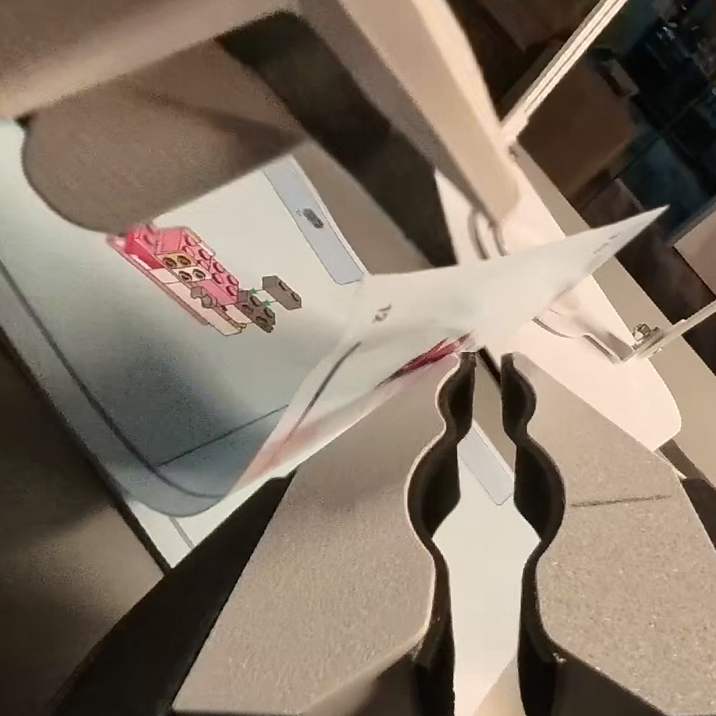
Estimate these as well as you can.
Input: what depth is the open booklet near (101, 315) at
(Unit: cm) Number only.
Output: 17.0
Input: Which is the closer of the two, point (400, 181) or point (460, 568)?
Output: point (400, 181)
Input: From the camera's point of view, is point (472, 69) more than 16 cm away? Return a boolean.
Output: False
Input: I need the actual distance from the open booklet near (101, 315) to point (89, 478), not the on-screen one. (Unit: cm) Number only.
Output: 4.2
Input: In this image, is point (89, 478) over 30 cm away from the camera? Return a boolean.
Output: False
